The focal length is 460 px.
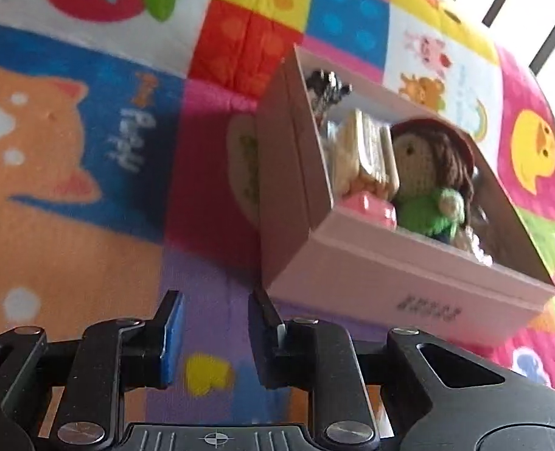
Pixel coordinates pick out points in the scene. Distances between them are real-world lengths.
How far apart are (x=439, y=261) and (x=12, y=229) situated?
218 millimetres

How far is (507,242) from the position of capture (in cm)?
32.6

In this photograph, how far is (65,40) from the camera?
0.332 meters

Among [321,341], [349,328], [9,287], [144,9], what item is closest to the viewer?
[321,341]

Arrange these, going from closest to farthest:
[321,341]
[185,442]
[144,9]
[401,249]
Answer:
[185,442], [321,341], [401,249], [144,9]

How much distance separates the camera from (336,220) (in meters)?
0.209

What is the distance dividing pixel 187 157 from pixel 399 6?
35.9cm

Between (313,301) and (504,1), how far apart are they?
3.395 metres

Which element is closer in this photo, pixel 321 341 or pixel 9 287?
pixel 321 341

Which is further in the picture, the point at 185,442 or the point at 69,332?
the point at 69,332

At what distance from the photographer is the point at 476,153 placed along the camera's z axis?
1.277 feet

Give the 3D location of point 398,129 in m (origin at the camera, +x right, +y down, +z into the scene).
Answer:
(0.089, -0.068, 0.319)

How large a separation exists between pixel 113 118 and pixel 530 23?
3.120 meters

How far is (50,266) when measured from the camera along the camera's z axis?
0.192 metres

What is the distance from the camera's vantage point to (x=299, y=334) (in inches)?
4.23

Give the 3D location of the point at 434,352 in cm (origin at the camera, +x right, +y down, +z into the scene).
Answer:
(3.3, 2.6, 8.7)

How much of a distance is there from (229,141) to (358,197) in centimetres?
12.9

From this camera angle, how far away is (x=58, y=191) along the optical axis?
0.736ft

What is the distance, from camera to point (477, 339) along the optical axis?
0.971 ft

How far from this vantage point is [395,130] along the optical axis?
319mm

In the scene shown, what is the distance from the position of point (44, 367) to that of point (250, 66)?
0.368m

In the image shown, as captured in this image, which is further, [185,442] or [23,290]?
[23,290]

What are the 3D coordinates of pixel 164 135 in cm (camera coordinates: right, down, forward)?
(-7.7, -6.2, 30.1)
